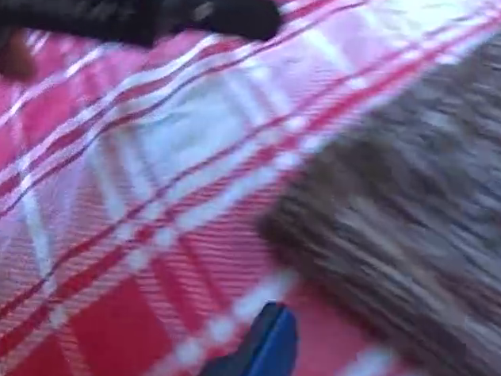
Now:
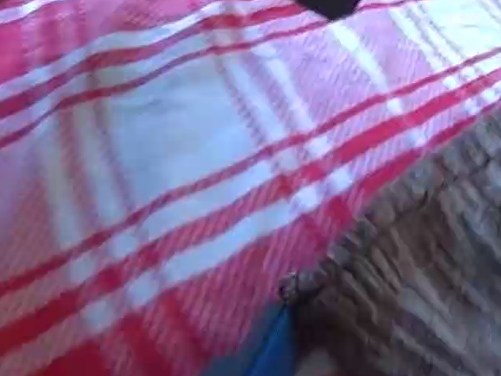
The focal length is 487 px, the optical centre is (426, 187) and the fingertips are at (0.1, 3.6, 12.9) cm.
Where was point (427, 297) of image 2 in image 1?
[364, 214]
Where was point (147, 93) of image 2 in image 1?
[163, 111]
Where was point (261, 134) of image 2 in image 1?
[249, 123]
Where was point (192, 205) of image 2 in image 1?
[199, 177]
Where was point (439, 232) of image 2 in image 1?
[379, 166]
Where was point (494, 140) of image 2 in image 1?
[432, 90]
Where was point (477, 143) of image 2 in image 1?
[412, 94]
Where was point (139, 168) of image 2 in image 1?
[161, 160]
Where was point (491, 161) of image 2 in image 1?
[424, 106]
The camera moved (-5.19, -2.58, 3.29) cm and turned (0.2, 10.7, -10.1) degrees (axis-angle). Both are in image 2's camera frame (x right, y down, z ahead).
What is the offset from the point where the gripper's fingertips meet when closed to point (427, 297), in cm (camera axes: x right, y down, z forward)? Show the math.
Match in image 1: (364, 214)
Lens distortion: small
Corrected for the turn = (364, 214) rotated by (-0.2, -10.7, 10.1) degrees = (264, 197)
Shift in x = 264 - 427 = -163 px
Pixels from centre = 264 - 426 = -162 px
Depth = (focal length * move right - pixels from centre * move ahead) / shift = (487 * (-5.19) - (-162) * 3.29) / (-163) = (-2527.53 - (-532.98)) / (-163) = -1994.55 / (-163) = 12.2 cm
Right of the camera = (x - centre x) * depth / focal length = (427 - 426) * 12.2 / 487 = 0.0 cm
Down from the camera = (y - centre y) * depth / focal length = (297 - 187) * 12.2 / 487 = 2.8 cm
Offset = (right, down, depth) - fingertips = (0.0, 2.8, 12.2) - (0.1, 3.6, 12.9) = (-0.1, -0.8, -0.7) cm
Between the fingers? yes
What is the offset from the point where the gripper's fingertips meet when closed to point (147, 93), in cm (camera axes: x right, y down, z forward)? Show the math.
Match in image 1: (163, 111)
Lens distortion: significant, but it mostly cancels in the depth
Corrected for the turn = (163, 111) rotated by (-0.2, -10.7, 10.1) degrees = (52, 44)
Shift in x = 52 - 147 = -95 px
Pixels from centre = 52 - 426 = -374 px
Depth = (focal length * move right - pixels from centre * move ahead) / shift = (487 * (-5.19) - (-374) * 3.29) / (-95) = (-2527.53 - (-1230.46)) / (-95) = -1297.07 / (-95) = 13.7 cm
Right of the camera ~ -9.0 cm
Down from the camera ~ -3.0 cm
Offset = (right, down, depth) - fingertips = (-9.0, -3.0, 13.7) - (0.1, 3.6, 12.9) = (-9.1, -6.6, 0.8) cm
Between the fingers? no
